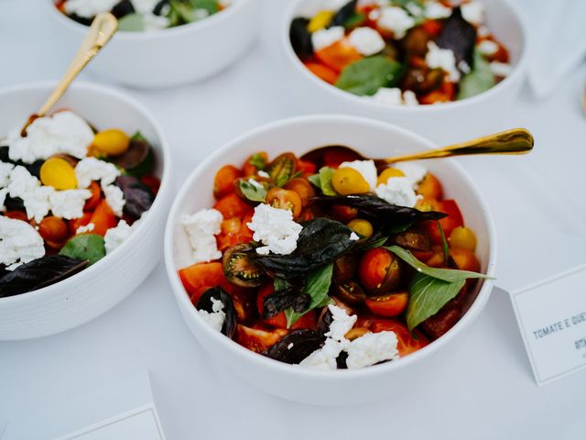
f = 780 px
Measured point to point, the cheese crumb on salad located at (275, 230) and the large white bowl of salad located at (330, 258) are 4.6 centimetres apart.
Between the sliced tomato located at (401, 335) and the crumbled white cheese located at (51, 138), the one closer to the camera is the sliced tomato.
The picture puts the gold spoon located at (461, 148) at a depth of 59.6 centimetres.
